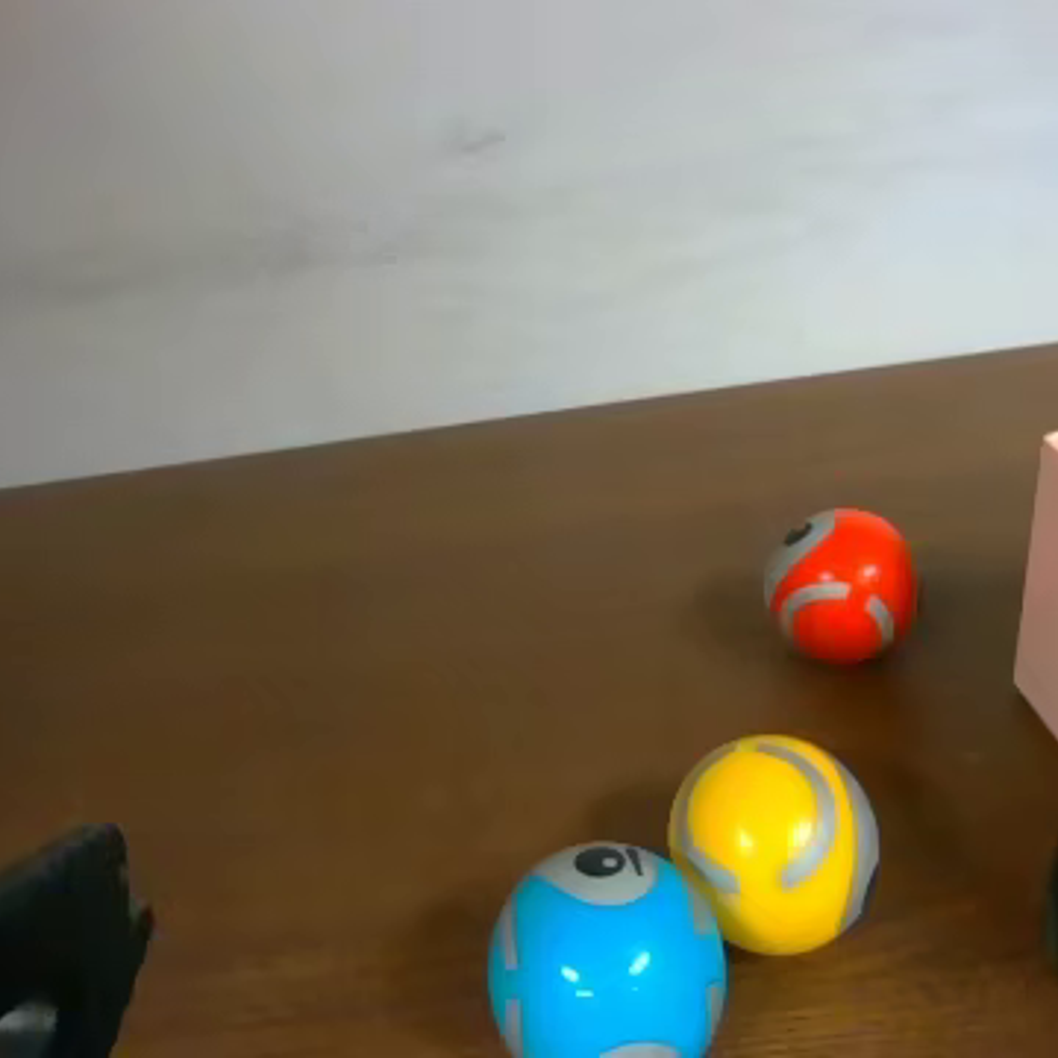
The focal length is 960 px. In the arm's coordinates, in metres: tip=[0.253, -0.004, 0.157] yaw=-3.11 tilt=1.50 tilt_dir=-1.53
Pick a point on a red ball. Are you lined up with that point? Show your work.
Red ball: at (839, 583)
Spot straight below the gripper: below the image
Offset right in the image ≈ 0.070 m
Offset up in the image ≈ 0.227 m
Image right, in the arm's axes = (cos(yaw), sin(yaw)) = (cos(-3.11), sin(-3.11)) = (-1.000, -0.032)
Image up, in the arm's axes = (-sin(yaw), cos(yaw)) = (0.032, -1.000)
Move = offset right · image right + offset up · image up = 0.070 · (-1.000, -0.032) + 0.227 · (0.032, -1.000) = (-0.063, -0.229) m
Target = tip + move = (0.253, -0.004) + (-0.063, -0.229) = (0.190, -0.233) m
Length of the move = √((-0.063)² + (-0.229)²) = 0.238 m
Lined up (within 0.02 m)? 0.238 ≥ 0.02, so no
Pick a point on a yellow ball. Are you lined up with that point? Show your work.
Yellow ball: at (771, 812)
Spot straight below the gripper: below the image
Offset right in the image ≈ 0.030 m
Offset up in the image ≈ 0.114 m
Image right, in the arm's axes = (cos(yaw), sin(yaw)) = (cos(-3.11), sin(-3.11)) = (-1.000, -0.032)
Image up, in the arm's axes = (-sin(yaw), cos(yaw)) = (0.032, -1.000)
Move = offset right · image right + offset up · image up = 0.030 · (-1.000, -0.032) + 0.114 · (0.032, -1.000) = (-0.026, -0.115) m
Target = tip + move = (0.253, -0.004) + (-0.026, -0.115) = (0.227, -0.119) m
Length of the move = √((-0.026)² + (-0.115)²) = 0.118 m
Lined up (within 0.02 m)? 0.118 ≥ 0.02, so no
